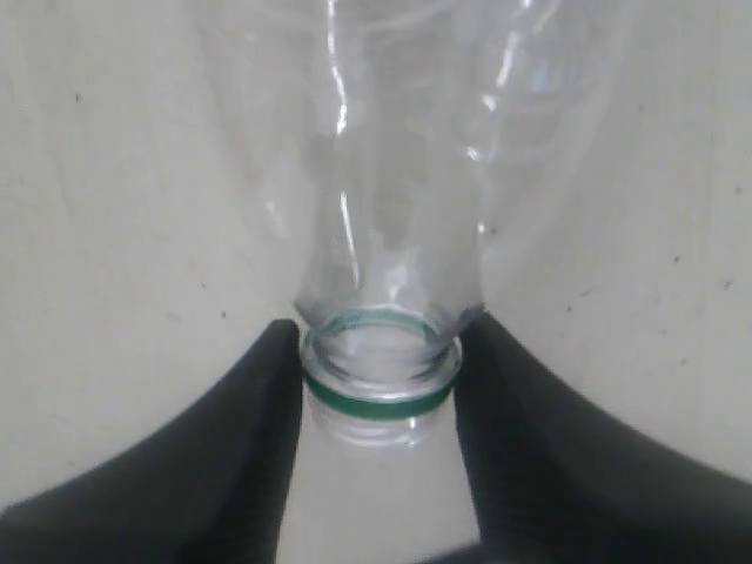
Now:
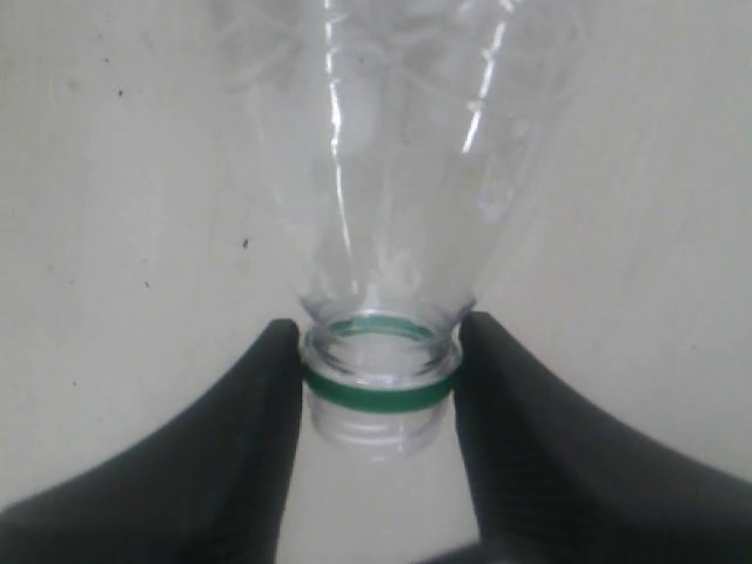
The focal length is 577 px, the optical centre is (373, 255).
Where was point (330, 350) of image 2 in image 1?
moved
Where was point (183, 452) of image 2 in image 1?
on the gripper
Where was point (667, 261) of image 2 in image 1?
out of view
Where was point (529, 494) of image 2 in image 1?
on the gripper
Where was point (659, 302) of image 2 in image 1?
out of view
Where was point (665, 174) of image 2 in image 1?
out of view
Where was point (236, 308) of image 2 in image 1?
[393, 521]
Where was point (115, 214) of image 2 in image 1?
hidden
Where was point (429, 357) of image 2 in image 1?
moved
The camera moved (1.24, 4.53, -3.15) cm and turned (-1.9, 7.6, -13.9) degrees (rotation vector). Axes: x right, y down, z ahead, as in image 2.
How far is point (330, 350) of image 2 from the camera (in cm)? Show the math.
Match in image 1: it moved, so can't triangulate
Depth by eye ~ 11.5 cm
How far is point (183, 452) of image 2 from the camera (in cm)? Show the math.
Match in image 1: it moves with the camera, so can't triangulate
Depth by eye ~ 7.4 cm
